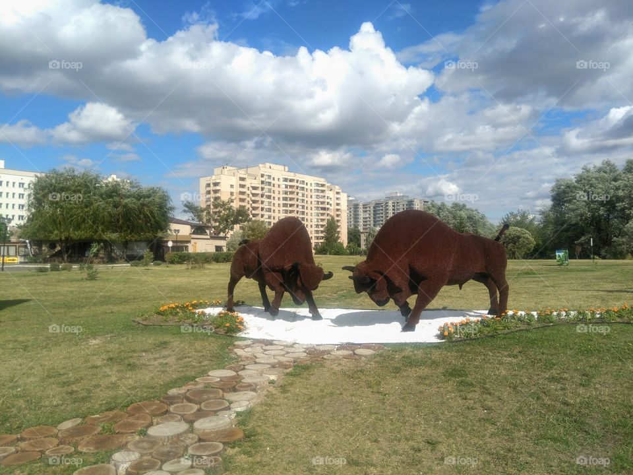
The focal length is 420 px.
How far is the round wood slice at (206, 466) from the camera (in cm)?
401.2
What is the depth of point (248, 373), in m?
6.883
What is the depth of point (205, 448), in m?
4.277
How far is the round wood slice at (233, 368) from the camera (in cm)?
715.2
